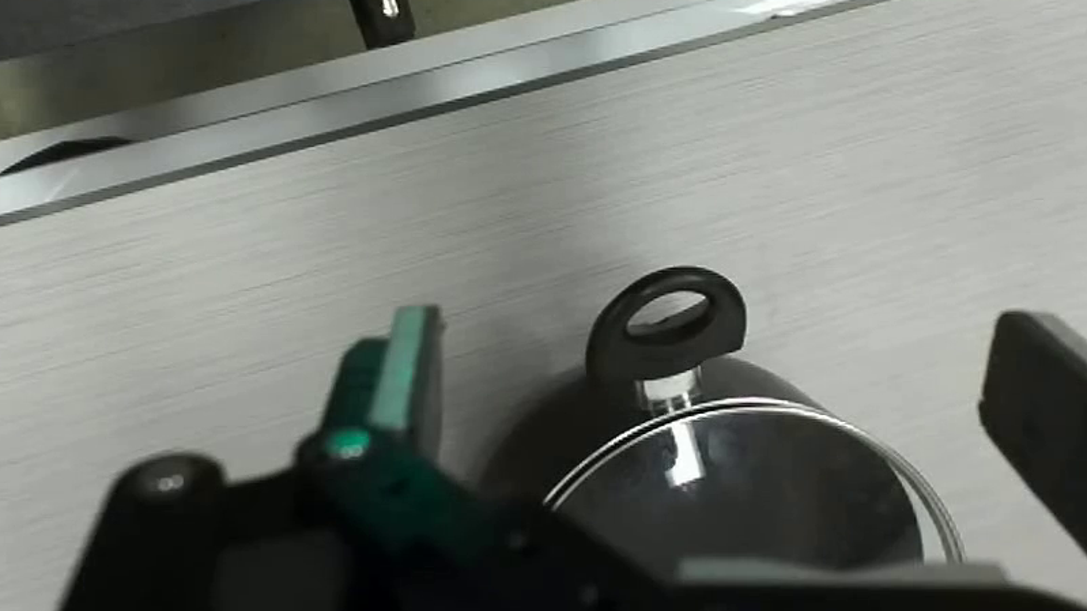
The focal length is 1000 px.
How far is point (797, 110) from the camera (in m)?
0.586
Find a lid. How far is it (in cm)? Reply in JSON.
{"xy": [742, 479], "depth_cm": 52.0}
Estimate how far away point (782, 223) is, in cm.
60.1
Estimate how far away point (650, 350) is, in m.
0.495
